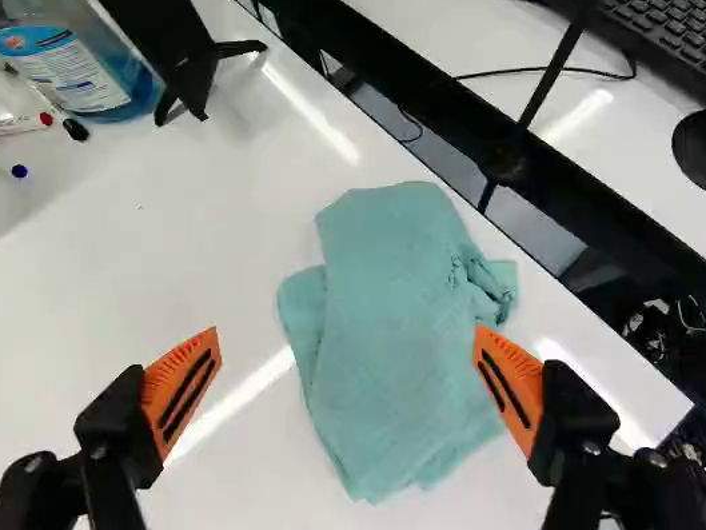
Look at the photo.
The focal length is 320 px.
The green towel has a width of 17.8 centimeters.
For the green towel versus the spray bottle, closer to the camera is the green towel.
